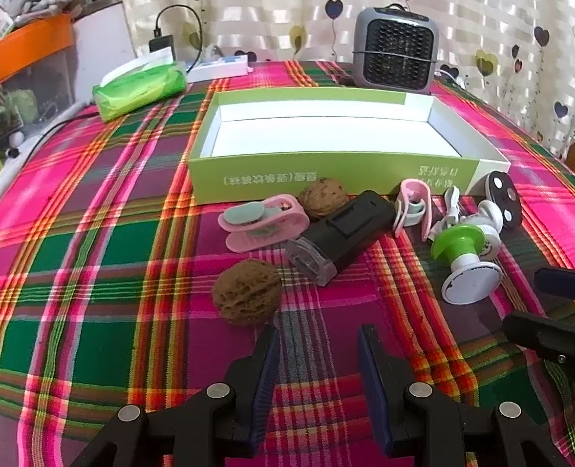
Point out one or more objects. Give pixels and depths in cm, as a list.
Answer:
- shallow green cardboard box (337,174): 18.9 cm
- bright plaid tablecloth (74,267): 16.4 cm

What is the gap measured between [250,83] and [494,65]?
0.631m

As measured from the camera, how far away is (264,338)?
103 mm

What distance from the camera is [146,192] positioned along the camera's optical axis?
217 mm

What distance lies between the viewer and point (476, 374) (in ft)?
0.359

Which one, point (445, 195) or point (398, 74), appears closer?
point (445, 195)

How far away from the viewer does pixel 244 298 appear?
0.123 meters

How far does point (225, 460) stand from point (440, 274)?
0.146 metres

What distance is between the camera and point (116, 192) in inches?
8.67

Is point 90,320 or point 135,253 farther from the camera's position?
point 135,253

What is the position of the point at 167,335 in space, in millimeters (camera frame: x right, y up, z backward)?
(-59, -48, -132)

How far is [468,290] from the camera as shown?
0.431 ft

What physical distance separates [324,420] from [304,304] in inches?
2.26

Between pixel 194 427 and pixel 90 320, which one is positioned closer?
pixel 194 427

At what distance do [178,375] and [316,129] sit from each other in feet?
0.806

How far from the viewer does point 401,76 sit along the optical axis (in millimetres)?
355

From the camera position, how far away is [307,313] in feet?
0.460

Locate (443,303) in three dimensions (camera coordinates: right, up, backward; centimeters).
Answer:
(8.2, -3.7, -14.1)
